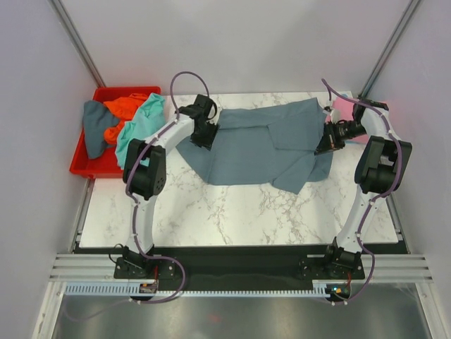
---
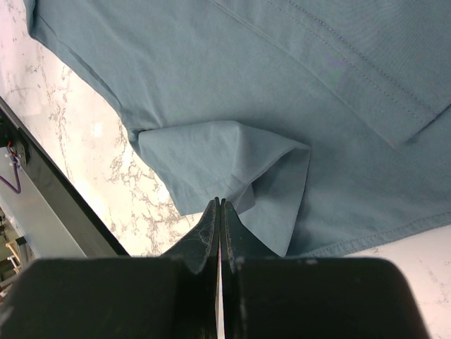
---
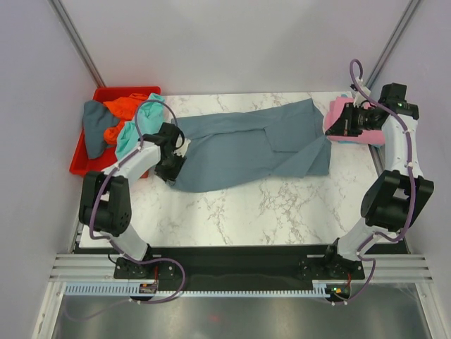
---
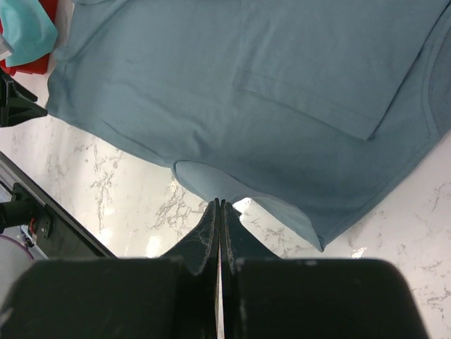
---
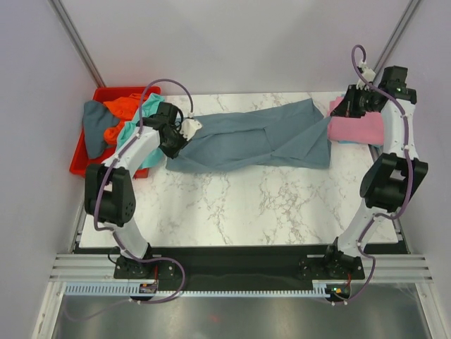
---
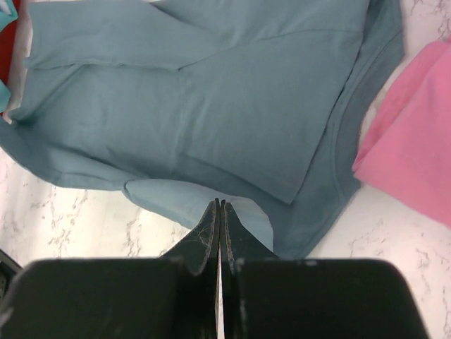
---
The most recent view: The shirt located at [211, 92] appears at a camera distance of 38.6 centimetres.
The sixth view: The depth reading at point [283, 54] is 34.1 centimetres.
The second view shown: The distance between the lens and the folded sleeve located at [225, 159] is 23.6 centimetres.
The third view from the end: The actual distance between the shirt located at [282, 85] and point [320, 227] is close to 17.8 centimetres.
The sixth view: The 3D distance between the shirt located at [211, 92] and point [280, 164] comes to 14.0 centimetres.
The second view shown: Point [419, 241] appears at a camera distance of 16.7 centimetres.
